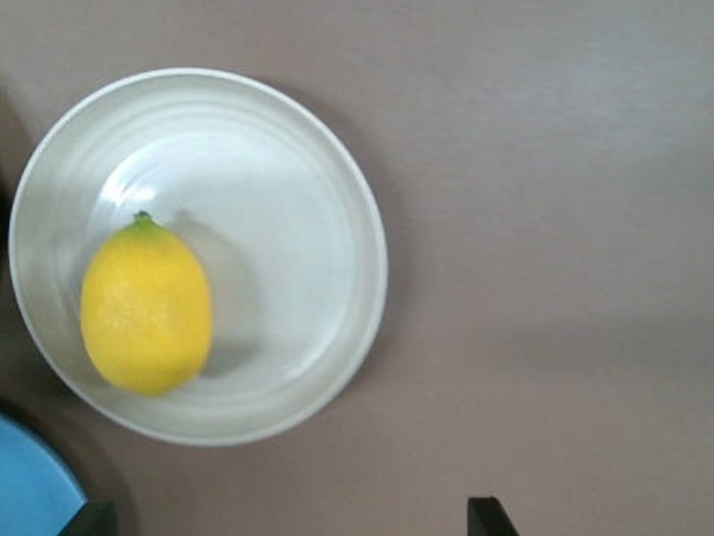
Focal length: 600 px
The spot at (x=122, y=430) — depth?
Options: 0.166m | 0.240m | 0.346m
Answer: 0.346m
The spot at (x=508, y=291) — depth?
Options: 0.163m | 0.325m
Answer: 0.325m
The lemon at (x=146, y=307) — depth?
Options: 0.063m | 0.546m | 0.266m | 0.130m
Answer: 0.266m
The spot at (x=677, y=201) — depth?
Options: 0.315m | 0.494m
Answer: 0.315m
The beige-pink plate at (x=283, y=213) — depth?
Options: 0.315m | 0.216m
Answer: 0.315m
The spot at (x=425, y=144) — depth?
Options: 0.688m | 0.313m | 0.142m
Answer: 0.313m
